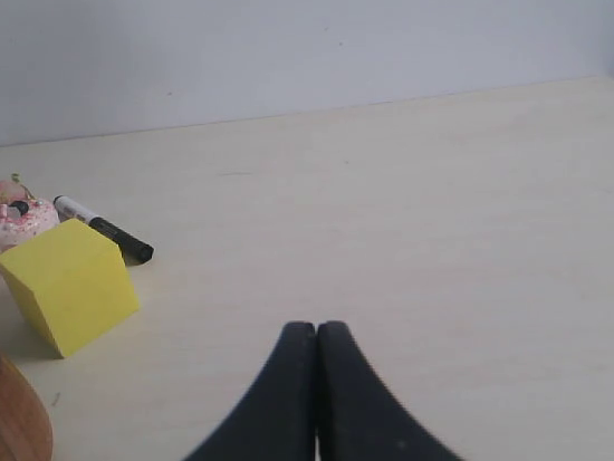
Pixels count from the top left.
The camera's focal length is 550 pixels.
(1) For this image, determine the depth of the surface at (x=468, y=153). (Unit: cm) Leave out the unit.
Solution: 55.3
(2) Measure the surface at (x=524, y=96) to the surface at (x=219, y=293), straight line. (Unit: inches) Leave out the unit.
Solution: 17.9
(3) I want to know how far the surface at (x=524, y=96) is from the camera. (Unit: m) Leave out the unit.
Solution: 0.655
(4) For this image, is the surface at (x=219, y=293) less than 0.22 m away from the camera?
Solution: no
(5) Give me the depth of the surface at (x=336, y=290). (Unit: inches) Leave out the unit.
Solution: 15.9
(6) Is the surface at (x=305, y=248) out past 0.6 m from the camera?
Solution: no
